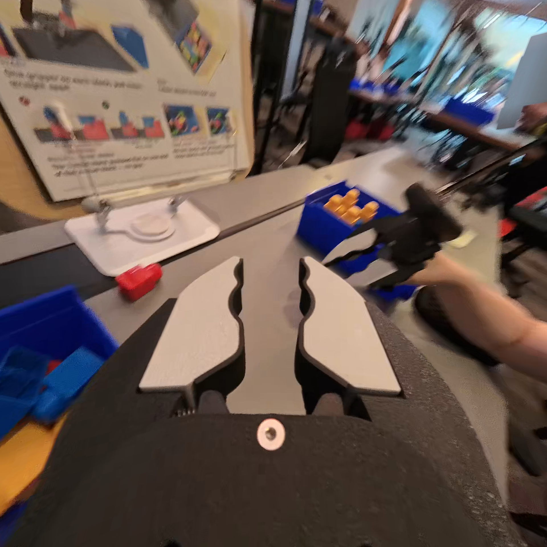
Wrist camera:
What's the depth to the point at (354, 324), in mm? I'd say 83 mm.
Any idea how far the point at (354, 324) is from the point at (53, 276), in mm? approx 427 mm
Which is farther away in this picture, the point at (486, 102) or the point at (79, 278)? The point at (486, 102) is the farther one.
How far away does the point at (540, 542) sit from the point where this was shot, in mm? 288 mm.
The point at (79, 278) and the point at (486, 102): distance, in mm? The distance is about 2515 mm.
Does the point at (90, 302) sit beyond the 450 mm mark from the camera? no
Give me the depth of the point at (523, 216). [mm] The point at (523, 216) sits about 1723 mm away.
